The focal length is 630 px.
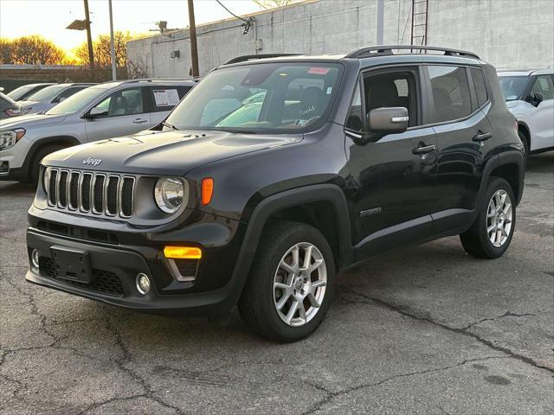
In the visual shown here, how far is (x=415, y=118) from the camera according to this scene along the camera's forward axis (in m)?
4.93

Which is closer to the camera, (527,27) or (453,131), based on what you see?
(453,131)

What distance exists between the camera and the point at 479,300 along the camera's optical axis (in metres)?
4.84

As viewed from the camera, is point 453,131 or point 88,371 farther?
point 453,131

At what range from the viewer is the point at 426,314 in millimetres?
4535

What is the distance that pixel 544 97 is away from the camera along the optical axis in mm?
11789

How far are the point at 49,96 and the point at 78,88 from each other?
81cm

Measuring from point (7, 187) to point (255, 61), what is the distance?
745 centimetres

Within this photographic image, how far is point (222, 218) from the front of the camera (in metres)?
3.52

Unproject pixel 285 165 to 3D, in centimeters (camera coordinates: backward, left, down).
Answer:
(-384, -5, -25)

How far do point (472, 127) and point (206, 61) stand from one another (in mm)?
32931

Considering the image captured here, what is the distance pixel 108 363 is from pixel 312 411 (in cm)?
127

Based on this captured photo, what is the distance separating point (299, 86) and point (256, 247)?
148 centimetres

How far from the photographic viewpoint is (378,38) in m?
15.0

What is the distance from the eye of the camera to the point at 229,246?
11.6 ft

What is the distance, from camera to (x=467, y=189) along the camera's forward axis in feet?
17.5

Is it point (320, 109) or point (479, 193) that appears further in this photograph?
point (479, 193)

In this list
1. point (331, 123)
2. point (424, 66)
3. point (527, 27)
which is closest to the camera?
point (331, 123)

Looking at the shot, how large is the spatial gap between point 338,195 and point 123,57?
55.8 m

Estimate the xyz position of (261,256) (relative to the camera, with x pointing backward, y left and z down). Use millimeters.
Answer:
(-3723, 89, 287)

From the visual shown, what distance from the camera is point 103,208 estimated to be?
12.1 ft

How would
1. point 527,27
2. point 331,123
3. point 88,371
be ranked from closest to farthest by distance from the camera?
point 88,371, point 331,123, point 527,27

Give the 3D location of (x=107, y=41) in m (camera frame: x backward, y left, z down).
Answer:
(-57.44, 15.34, -15.10)
